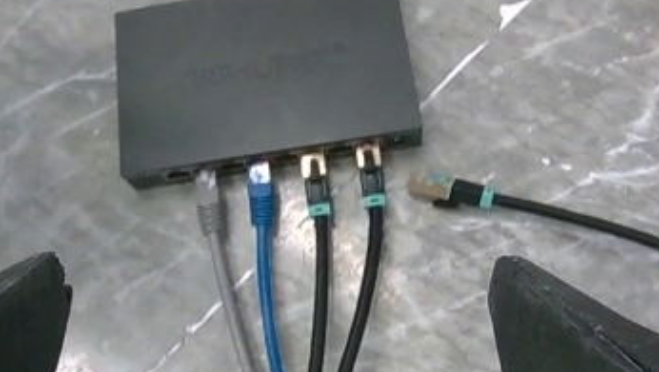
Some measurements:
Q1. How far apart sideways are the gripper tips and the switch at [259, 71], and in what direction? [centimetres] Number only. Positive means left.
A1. 1.9

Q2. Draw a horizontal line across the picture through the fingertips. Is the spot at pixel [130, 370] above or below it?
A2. Below.

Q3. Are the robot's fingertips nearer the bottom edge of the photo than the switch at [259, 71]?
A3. Yes.

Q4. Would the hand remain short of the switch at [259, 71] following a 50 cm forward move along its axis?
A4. No.

